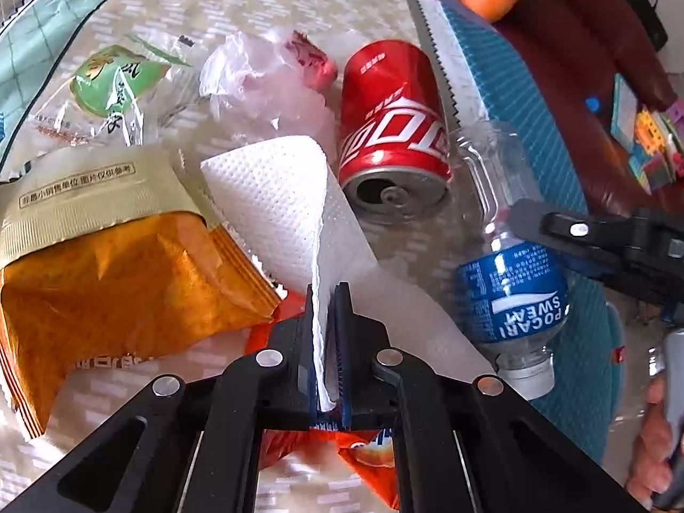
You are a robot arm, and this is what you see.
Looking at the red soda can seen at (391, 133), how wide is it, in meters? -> 0.05 m
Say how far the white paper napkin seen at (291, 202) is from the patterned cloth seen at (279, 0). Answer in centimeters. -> 20 cm
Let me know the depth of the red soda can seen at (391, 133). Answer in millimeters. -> 138 mm
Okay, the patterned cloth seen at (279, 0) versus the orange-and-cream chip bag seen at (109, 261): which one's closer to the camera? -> the orange-and-cream chip bag
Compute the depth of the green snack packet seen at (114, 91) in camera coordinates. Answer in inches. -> 4 in
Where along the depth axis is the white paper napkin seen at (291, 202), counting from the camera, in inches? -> 5 in
